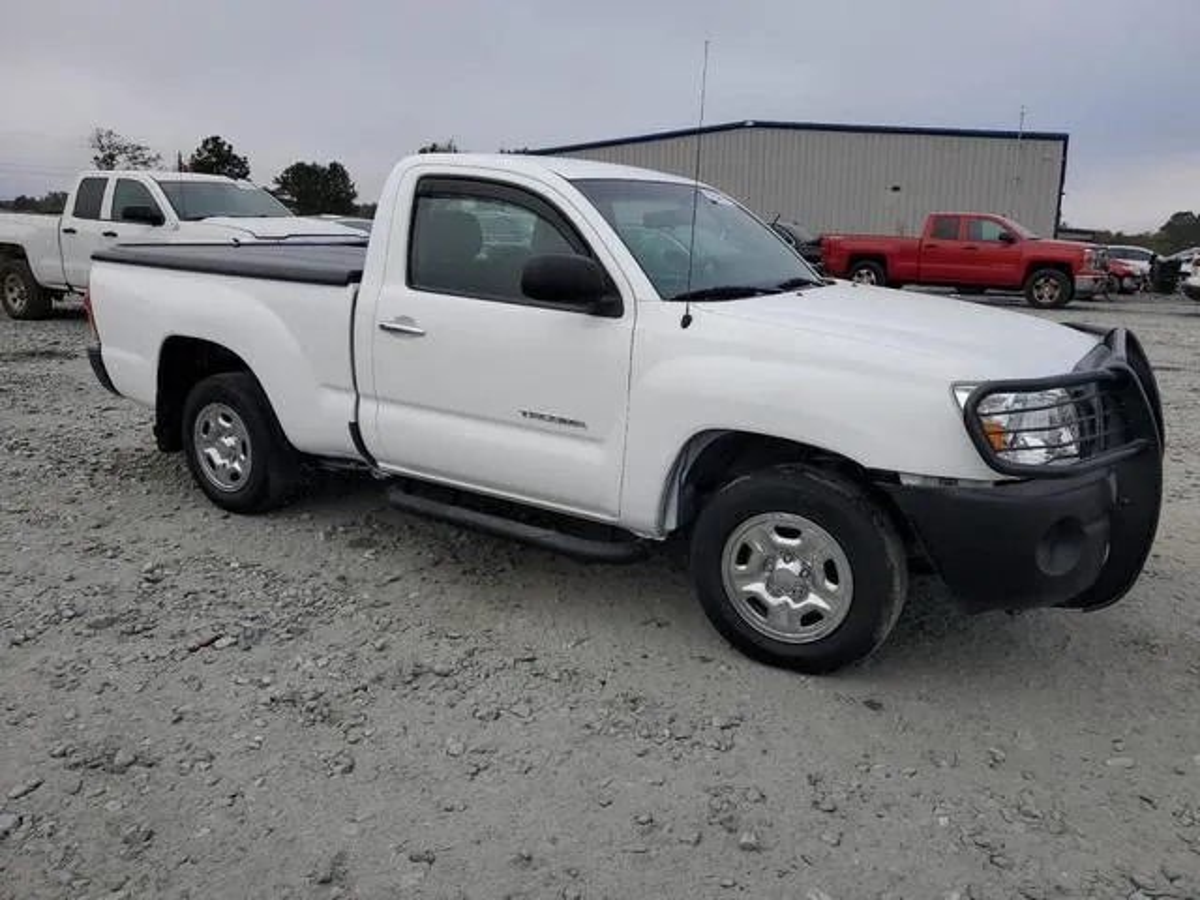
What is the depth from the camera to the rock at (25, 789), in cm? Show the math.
Opposite edges: (6, 799), (43, 780)
True size across the view ≈ 11.9 cm
Size in the image = sqrt((43 - 6)^2 + (799 - 780)^2) = 42 px
Focal length ≈ 1040 px
Distance from the camera = focal length * true size / size in the image = 1040 * 11.9 / 42 = 294.7 cm
